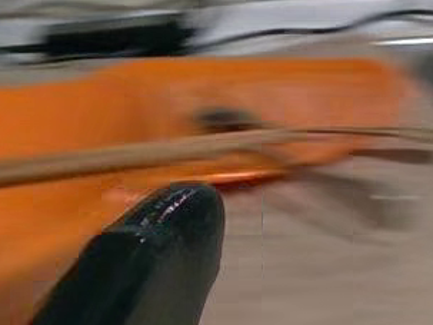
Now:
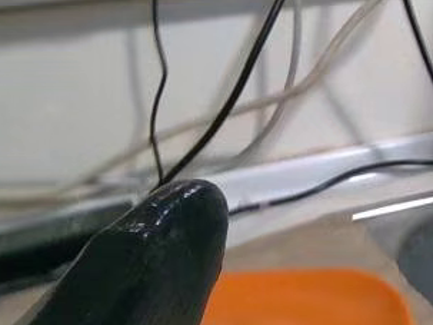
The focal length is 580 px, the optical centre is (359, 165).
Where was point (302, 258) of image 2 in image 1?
[318, 55]
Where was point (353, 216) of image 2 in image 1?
[378, 43]
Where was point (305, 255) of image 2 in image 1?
[321, 54]
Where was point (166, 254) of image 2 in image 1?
on the gripper
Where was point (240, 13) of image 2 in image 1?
out of view
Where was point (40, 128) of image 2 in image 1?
out of view
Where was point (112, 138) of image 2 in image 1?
out of view
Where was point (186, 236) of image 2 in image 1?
on the gripper
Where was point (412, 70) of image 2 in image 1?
out of view
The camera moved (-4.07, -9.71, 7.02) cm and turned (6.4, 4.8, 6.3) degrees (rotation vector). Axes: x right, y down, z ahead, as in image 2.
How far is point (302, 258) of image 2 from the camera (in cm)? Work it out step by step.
In image 1: (318, 55)
Lens distortion: small
Without the rotation = (318, 55) rotated by (-6.4, -4.8, -6.3) degrees = (261, 128)
Disparity in y = 128 - 258 = -130 px
Pixels from centre = 128 - 165 = -37 px
Depth = (focal length × move down - pixels from centre × move ahead) / disparity = (580 × (-9.71) - (-37) × 7.02) / (-130) = (-5631.8 - (-259.74)) / (-130) = -5372.06 / (-130) = 41.3 cm
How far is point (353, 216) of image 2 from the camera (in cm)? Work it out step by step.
In image 1: (378, 43)
Lens distortion: small
Without the rotation = (378, 43) rotated by (-6.4, -4.8, -6.3) degrees = (320, 110)
Disparity in y = 110 - 216 = -106 px
Pixels from centre = 110 - 165 = -55 px
Depth = (focal length × move down - pixels from centre × move ahead) / disparity = (580 × (-9.71) - (-55) × 7.02) / (-106) = (-5631.8 - (-386.1)) / (-106) = -5245.7 / (-106) = 49.5 cm
